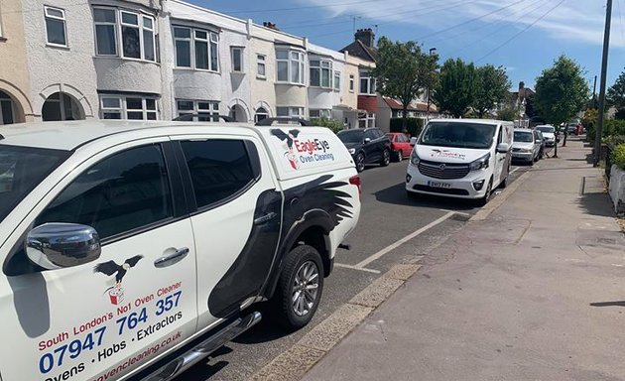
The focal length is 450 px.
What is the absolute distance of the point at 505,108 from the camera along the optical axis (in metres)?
66.4

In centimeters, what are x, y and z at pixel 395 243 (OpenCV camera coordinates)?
(133, 85, 716)

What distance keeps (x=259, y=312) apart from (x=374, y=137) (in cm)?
1629

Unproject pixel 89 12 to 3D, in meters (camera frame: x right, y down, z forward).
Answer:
(-8.67, -6.93, 17.38)

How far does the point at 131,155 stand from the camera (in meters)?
2.61

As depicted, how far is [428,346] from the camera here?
3.65m

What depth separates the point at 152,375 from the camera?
251 cm

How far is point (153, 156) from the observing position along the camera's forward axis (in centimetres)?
274

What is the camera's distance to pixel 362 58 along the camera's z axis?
143ft

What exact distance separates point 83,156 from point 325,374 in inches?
86.6

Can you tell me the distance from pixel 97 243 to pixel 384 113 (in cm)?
4282

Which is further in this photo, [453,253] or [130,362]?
[453,253]

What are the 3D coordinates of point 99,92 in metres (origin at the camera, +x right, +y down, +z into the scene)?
(-8.56, -3.93, 17.95)

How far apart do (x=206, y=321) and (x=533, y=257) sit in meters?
4.87

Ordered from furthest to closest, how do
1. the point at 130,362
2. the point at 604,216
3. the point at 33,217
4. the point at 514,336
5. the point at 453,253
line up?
the point at 604,216 > the point at 453,253 > the point at 514,336 > the point at 130,362 > the point at 33,217

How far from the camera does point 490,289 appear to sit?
4918 mm

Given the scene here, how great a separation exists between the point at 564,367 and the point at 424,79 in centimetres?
3284

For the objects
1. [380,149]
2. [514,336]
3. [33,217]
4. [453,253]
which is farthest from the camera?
[380,149]

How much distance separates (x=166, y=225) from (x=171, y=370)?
84cm

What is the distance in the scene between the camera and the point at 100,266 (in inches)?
87.6

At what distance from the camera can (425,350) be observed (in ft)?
11.8

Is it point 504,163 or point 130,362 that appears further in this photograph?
point 504,163

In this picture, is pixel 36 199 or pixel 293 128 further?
pixel 293 128
